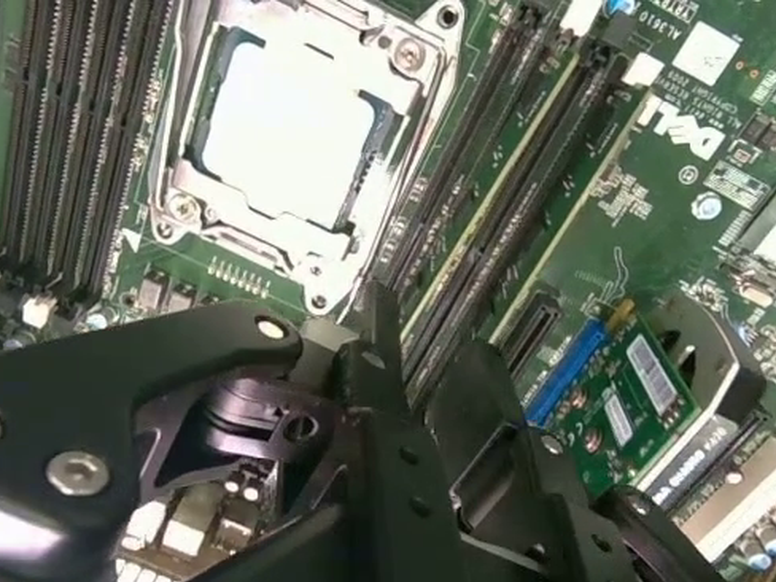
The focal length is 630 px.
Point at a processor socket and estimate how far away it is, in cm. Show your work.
Pixel: (301, 126)
Edge pixels: (163, 120), (419, 162)
Size in the image = sqrt((419 - 163)^2 + (162 - 120)^2) = 259 px
Physical size ≈ 7.8 cm
Distance from the camera = focal length * physical size / size in the image = 630 * 7.8 / 259 = 19.0 cm
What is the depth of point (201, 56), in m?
0.177
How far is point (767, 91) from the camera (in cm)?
17.1
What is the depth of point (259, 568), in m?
0.071
